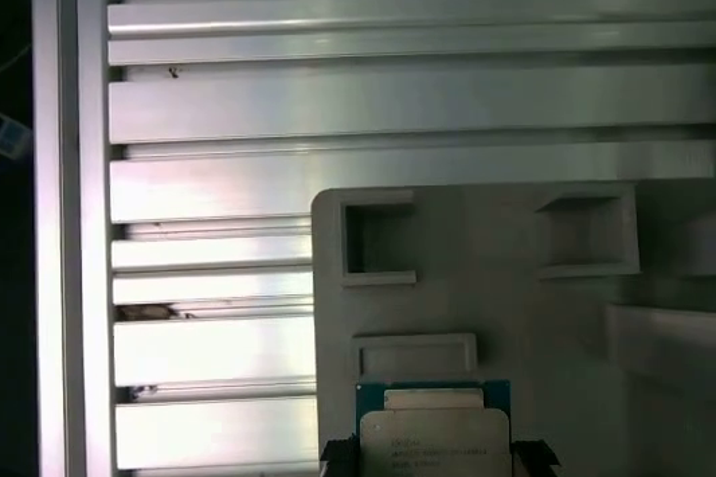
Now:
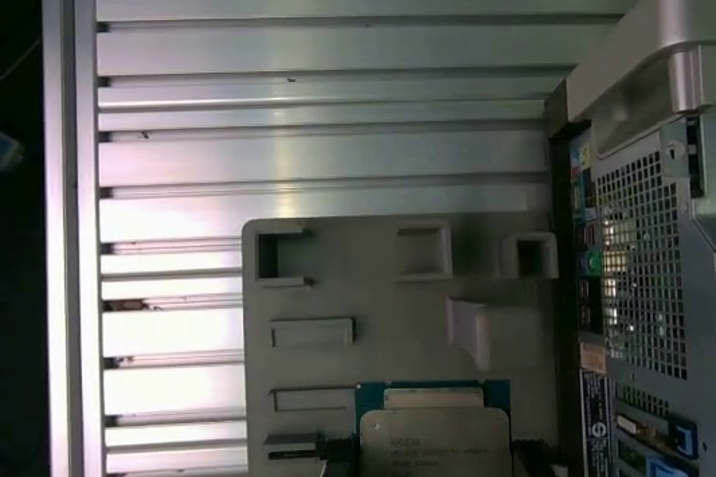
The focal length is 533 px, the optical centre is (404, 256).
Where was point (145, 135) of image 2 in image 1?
[174, 72]
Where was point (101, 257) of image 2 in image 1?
[112, 244]
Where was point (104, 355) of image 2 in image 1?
[116, 383]
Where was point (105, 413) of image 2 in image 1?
[118, 465]
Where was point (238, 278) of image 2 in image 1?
[306, 274]
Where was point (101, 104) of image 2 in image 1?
[112, 28]
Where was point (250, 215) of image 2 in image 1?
[322, 184]
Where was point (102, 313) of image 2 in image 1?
[114, 323]
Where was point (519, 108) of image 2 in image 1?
[700, 32]
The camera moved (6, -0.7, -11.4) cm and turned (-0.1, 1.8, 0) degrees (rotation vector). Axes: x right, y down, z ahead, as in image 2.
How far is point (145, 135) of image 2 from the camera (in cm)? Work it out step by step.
Match in image 1: (174, 72)
Lens distortion: small
Without the rotation = (174, 72) rotated by (0.1, -1.8, 0) degrees = (154, 68)
Disparity in y = 68 - 135 = -67 px
Pixels from centre = 68 - 256 = -188 px
Depth = (focal length * move down - pixels from centre * move ahead) / disparity = (533 * (-0.7) - (-188) * (-11.4)) / (-67) = (-373.1 - 2143.2) / (-67) = -2516.3 / (-67) = 37.6 cm
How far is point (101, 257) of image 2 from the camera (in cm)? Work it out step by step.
Match in image 1: (112, 244)
Lens distortion: small
Without the rotation = (112, 244) rotated by (0.1, -1.8, 0) degrees = (90, 243)
Disparity in y = 243 - 257 = -14 px
Pixels from centre = 243 - 256 = -13 px
Depth = (focal length * move down - pixels from centre * move ahead) / disparity = (533 * (-0.7) - (-13) * (-11.4)) / (-14) = (-373.1 - 148.2) / (-14) = -521.3 / (-14) = 37.2 cm
